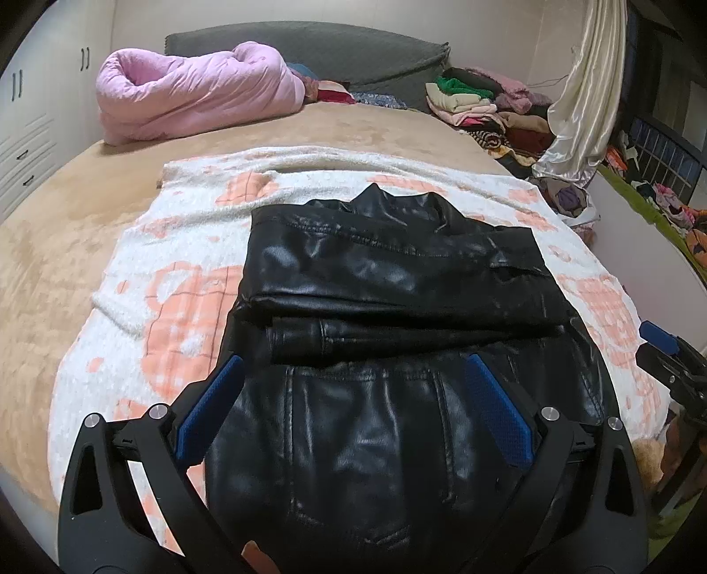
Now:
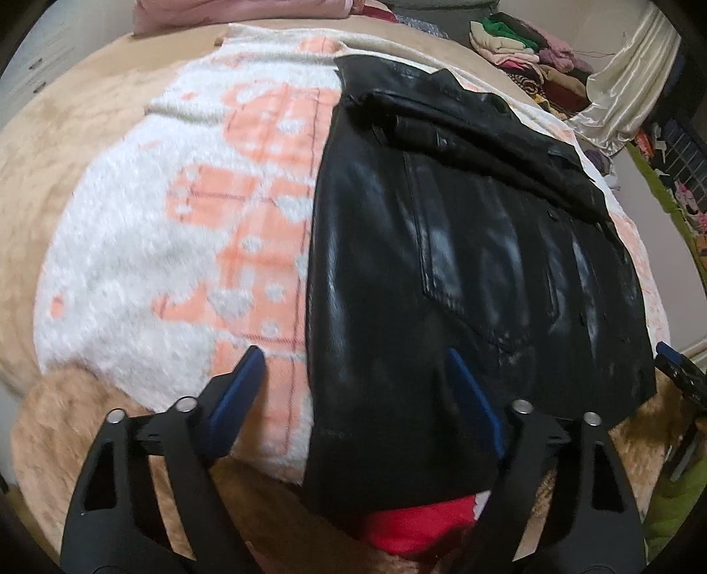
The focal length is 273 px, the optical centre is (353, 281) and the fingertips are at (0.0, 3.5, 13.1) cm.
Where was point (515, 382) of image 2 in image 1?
[385, 565]
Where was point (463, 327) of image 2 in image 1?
[326, 536]
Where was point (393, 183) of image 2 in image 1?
[266, 415]
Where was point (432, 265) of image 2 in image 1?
[296, 497]
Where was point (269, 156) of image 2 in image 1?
[173, 394]
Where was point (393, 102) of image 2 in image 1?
[277, 303]
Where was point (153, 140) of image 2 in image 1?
[96, 357]
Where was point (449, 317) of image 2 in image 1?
[312, 531]
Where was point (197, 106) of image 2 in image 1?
[126, 307]
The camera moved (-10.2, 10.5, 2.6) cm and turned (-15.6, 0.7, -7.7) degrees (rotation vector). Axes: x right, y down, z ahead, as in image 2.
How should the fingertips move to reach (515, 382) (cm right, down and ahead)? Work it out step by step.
In image 1: (385, 565)
Lens distortion: too large to triangulate
Estimated depth ≈ 13.6 cm
Right of the camera ≈ 9.9 cm
Down from the camera ≈ 6.1 cm
From the fingertips = (right, down, depth) − fingertips = (9.9, 6.1, 13.6) − (0.0, 3.5, 13.1) = (9.9, 2.6, 0.5) cm
If I closed now, would that point be between the fingertips? no
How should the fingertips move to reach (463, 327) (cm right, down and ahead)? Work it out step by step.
In image 1: (326, 536)
Lens distortion: too large to triangulate
Estimated depth ≈ 14.1 cm
Right of the camera ≈ 6.1 cm
Down from the camera ≈ 2.6 cm
From the fingertips = (right, down, depth) − fingertips = (6.1, 2.6, 14.1) − (0.0, 3.5, 13.1) = (6.1, -0.9, 1.0) cm
If I closed now, would that point be between the fingertips? no
